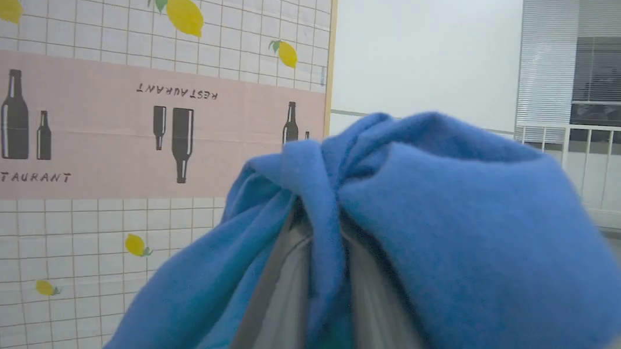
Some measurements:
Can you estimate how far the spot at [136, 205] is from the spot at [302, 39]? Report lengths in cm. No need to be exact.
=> Close to 56 cm.
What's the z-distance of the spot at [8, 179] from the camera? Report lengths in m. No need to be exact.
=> That's 0.55 m.
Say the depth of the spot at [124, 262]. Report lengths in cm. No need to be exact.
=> 64 cm or so.
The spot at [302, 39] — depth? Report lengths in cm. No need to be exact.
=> I'd say 73 cm.
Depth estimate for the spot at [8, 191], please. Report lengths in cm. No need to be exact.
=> Maybe 55 cm.
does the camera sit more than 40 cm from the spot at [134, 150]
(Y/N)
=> Y
